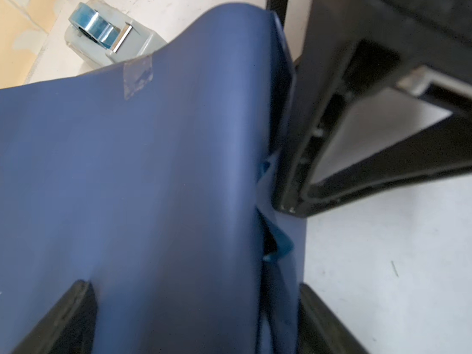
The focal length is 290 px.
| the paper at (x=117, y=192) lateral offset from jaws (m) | left: 0.03 |
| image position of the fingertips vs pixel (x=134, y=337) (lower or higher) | higher |
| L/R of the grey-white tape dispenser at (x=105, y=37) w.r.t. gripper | left |
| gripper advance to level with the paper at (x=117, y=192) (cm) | 3 |
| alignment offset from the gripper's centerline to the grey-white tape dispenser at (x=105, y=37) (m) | left: 0.08; up: 0.05 |
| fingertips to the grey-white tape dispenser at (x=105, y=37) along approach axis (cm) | 21 |
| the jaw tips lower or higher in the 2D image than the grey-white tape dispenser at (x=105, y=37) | lower |
